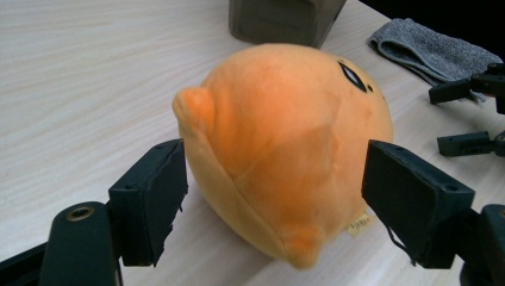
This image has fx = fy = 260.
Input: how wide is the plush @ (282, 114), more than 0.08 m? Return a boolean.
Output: True
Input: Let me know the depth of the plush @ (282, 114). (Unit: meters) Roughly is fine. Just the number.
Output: 0.12
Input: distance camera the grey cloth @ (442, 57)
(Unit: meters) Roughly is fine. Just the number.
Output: 0.37
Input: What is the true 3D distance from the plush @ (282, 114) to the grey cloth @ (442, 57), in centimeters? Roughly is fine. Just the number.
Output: 38
